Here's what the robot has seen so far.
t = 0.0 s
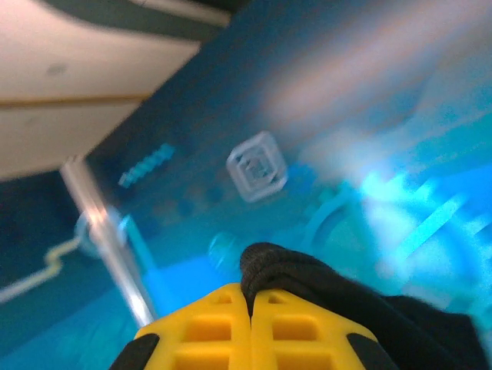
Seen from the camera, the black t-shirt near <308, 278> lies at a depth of nine centimetres.
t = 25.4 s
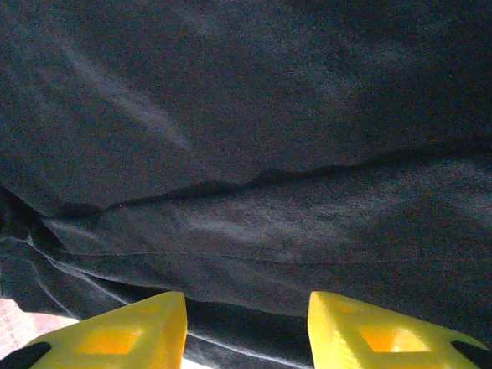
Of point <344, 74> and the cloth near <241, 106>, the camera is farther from the cloth near <241, 106>.
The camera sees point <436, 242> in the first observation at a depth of forty centimetres.
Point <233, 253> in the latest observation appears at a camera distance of nineteen centimetres.
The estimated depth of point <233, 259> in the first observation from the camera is sixty centimetres.
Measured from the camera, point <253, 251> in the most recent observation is eighteen centimetres away.
